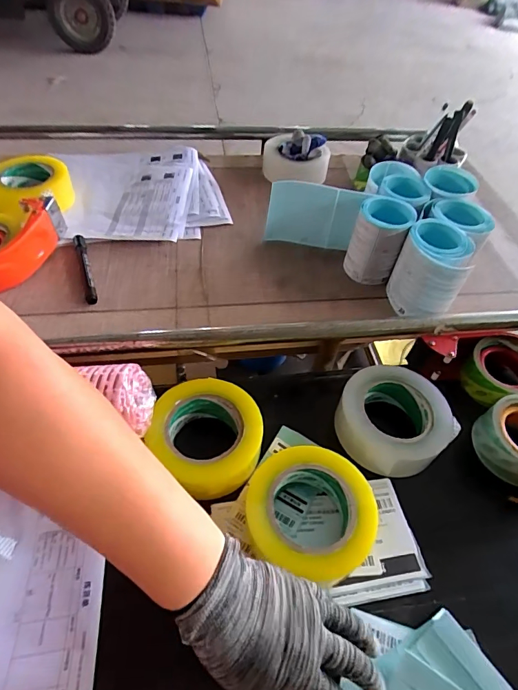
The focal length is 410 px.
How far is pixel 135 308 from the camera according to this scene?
0.551 metres

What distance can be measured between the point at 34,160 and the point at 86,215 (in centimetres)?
13.3

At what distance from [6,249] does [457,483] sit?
0.649 m

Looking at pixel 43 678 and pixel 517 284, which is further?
pixel 517 284

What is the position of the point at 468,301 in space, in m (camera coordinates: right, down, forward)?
(0.315, -0.065, 0.610)

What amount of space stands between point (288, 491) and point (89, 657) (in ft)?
0.742

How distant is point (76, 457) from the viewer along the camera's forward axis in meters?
0.252

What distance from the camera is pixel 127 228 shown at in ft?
2.168

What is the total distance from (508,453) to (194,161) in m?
0.687

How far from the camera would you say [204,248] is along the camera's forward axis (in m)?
0.639

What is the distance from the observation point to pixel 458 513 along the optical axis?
46.2 cm

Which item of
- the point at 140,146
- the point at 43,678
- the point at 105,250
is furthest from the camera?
the point at 140,146

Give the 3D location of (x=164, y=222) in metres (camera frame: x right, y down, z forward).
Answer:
(-0.150, -0.196, 0.649)

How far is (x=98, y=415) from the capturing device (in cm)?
27.1

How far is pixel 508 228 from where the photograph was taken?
745 millimetres

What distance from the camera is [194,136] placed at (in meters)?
0.828

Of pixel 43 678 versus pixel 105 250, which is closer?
pixel 43 678

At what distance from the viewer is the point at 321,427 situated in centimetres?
60.1

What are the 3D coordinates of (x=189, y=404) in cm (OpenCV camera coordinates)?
(-8.0, 6.9, 46.7)

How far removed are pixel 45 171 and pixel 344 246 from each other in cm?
52.1

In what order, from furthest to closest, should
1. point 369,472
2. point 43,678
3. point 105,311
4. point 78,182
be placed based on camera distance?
point 78,182
point 105,311
point 369,472
point 43,678

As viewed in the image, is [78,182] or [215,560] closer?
[215,560]

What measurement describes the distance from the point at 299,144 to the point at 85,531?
719mm
